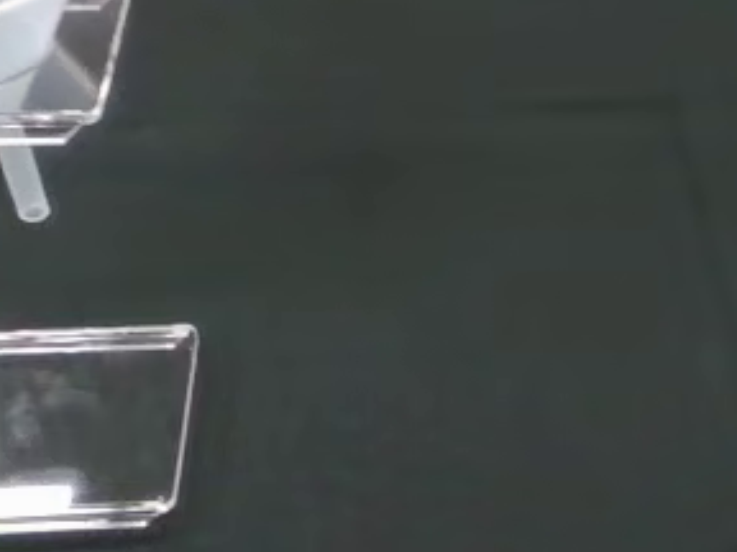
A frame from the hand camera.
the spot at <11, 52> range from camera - 18.9in.
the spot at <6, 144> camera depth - 19.1in.
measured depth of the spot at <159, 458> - 24.5in.
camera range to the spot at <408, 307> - 26.6in.
